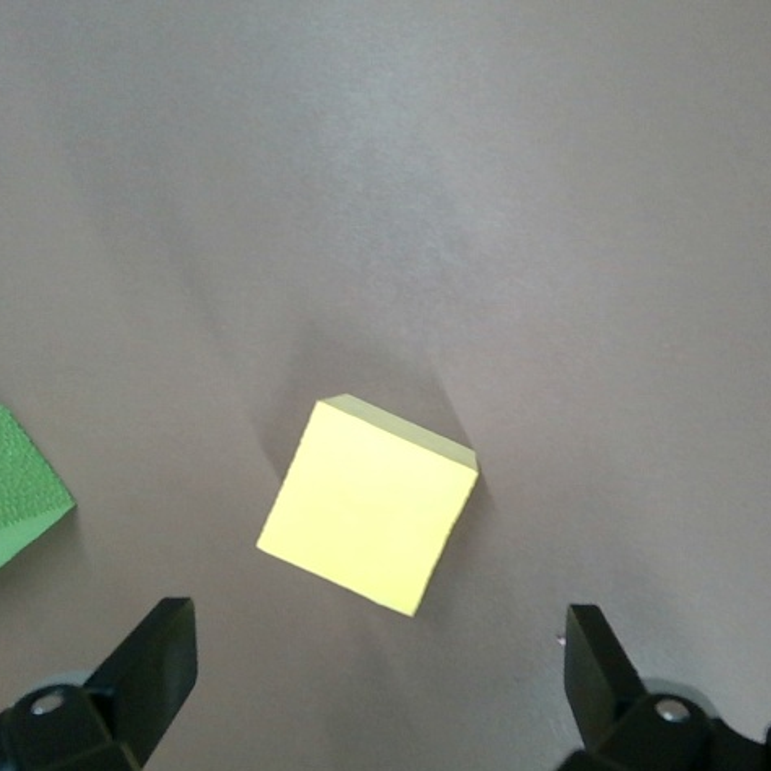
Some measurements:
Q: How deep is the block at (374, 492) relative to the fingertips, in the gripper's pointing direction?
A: 67 mm more.
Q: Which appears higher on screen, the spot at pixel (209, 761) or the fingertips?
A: In the image, the fingertips appear higher than the spot at pixel (209, 761).
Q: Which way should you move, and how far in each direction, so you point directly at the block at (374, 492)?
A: Move the gripper 7 mm left and 22 mm up.
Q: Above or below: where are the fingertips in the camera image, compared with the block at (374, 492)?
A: In the camera image, the fingertips are below the block at (374, 492).
